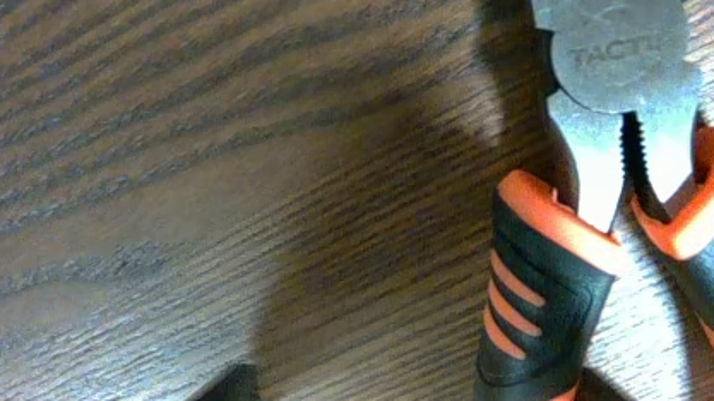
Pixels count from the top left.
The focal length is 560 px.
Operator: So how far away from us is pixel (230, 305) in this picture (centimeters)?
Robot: 9.8 centimeters
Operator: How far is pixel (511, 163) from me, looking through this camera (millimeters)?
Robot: 82 millimeters
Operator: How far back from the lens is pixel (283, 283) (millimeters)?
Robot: 95 millimeters
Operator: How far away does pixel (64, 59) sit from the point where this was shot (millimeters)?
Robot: 87 millimeters
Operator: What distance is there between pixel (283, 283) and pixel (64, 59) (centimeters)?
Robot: 4.8 centimeters
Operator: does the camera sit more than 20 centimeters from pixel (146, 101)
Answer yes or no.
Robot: no
